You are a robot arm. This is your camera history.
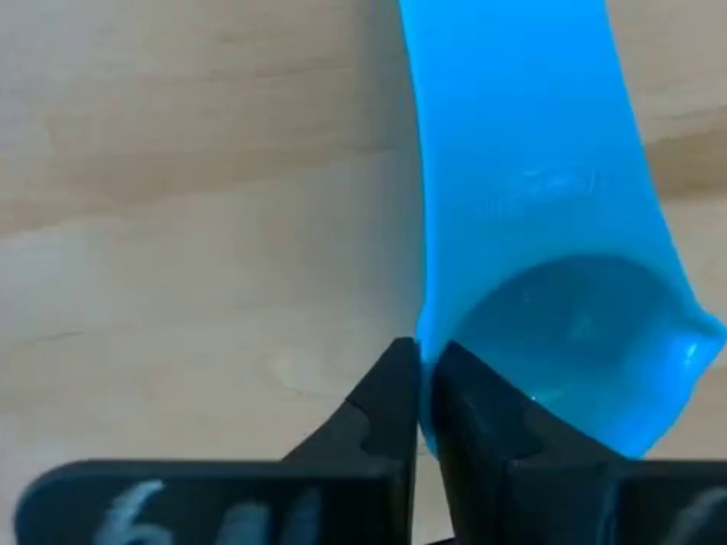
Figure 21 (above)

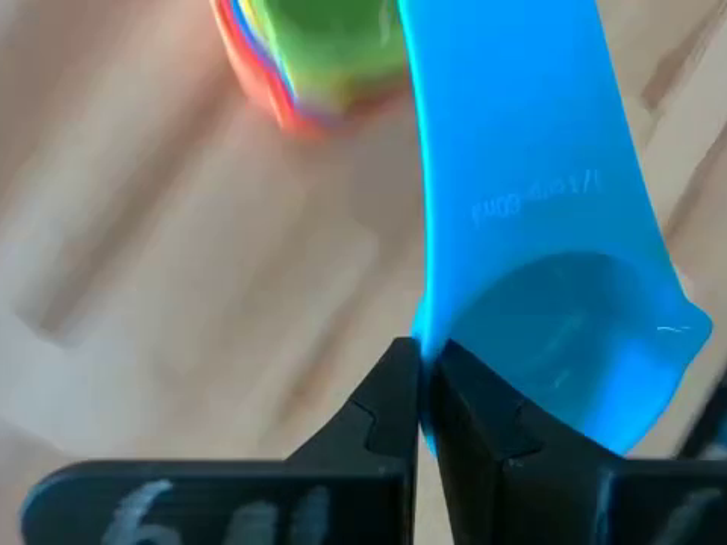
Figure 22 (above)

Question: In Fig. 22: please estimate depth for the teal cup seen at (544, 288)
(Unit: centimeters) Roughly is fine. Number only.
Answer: 10

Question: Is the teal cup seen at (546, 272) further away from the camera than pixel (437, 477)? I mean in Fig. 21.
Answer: no

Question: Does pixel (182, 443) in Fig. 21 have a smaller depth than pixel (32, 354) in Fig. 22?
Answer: yes

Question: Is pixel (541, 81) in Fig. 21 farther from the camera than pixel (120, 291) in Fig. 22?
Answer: no

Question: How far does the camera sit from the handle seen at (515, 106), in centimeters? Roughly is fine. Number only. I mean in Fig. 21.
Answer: 8

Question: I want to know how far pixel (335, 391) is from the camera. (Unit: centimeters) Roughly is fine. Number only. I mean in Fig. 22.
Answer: 24

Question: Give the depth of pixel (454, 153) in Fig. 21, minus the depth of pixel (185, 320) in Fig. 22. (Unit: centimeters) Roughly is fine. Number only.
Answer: -13

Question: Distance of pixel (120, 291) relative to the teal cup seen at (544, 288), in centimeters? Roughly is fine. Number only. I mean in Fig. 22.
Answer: 18

